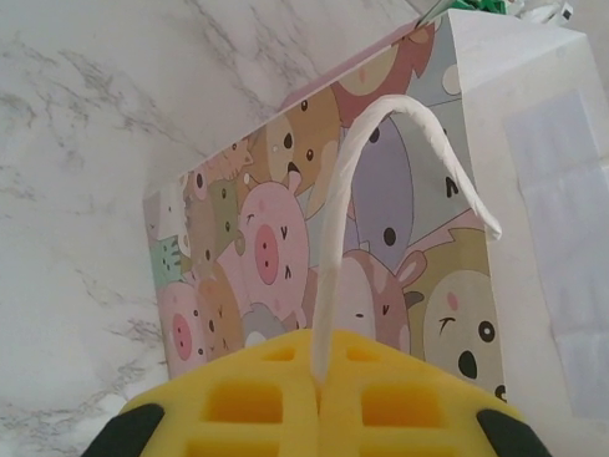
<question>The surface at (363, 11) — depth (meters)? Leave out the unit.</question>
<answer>0.551</answer>
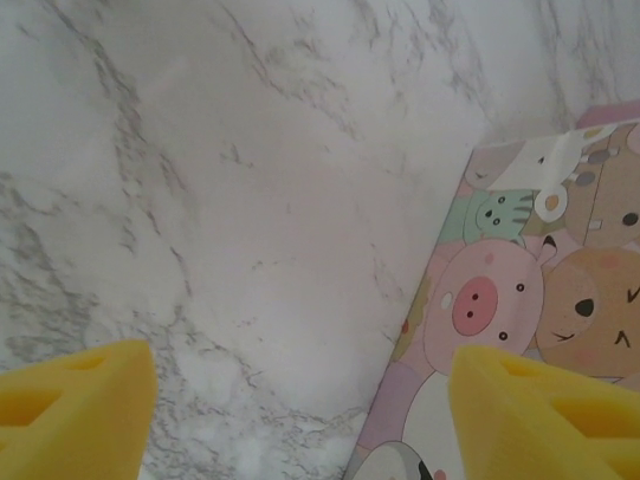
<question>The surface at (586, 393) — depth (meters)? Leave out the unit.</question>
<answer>0.073</answer>
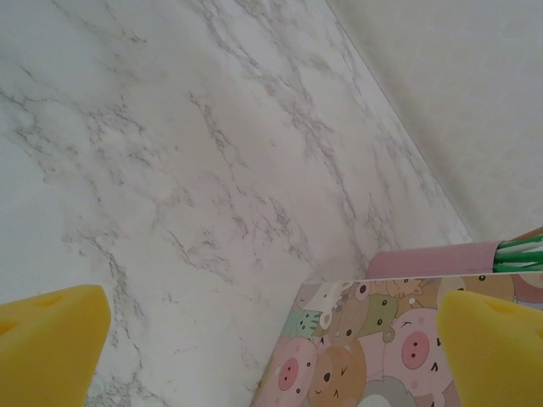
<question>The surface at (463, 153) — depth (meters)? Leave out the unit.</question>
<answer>0.593</answer>
